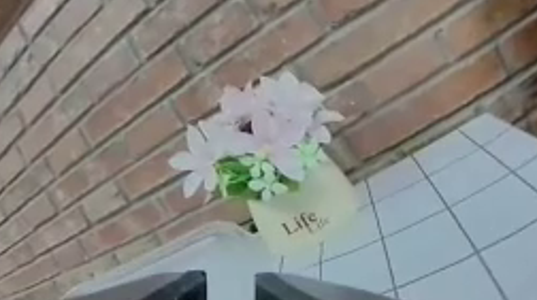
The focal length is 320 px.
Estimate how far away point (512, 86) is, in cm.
34.7
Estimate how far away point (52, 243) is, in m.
0.660
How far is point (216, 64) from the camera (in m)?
0.456
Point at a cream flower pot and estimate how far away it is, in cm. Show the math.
Location: (305, 207)
Edge pixels: (261, 234), (351, 185)
Apparent span = √((351 − 261)² + (234 − 185)²) = 102 px
Actual span ≈ 11.6 cm
Distance = focal length × actual span / apparent span = 320 × 11.6 / 102 = 36.4 cm
